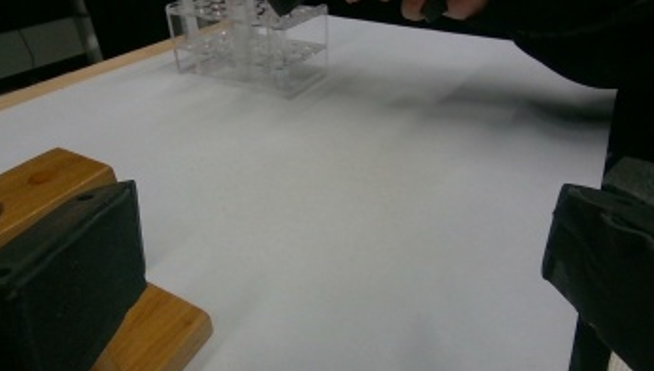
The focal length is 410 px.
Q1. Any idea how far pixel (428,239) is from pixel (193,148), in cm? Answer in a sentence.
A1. A straight line from pixel (428,239) to pixel (193,148) would be 19.9 cm long.

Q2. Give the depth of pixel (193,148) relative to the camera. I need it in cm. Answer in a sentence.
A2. From the viewpoint of this photo, pixel (193,148) is 33.1 cm away.

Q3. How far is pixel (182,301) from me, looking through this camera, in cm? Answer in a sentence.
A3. Looking through the camera, pixel (182,301) is about 18.9 cm away.

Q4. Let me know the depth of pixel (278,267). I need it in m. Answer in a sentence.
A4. Looking through the camera, pixel (278,267) is about 0.227 m away.

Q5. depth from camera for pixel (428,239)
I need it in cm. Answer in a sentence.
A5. The estimated depth of pixel (428,239) from the camera is 24.7 cm.

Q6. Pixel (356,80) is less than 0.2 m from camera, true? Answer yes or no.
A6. No

